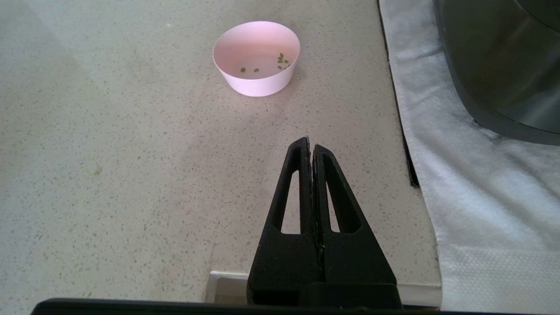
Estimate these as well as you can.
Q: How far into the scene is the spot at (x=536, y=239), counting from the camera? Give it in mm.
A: Roughly 292 millimeters
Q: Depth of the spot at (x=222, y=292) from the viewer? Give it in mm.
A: Roughly 288 millimeters
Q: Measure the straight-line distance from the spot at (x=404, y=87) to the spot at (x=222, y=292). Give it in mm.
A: Roughly 357 millimeters
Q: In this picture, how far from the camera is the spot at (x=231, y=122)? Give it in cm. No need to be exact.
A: Roughly 39 centimeters
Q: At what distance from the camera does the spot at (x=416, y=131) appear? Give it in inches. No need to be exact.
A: Roughly 14 inches
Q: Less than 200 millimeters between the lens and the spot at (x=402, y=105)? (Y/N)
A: N
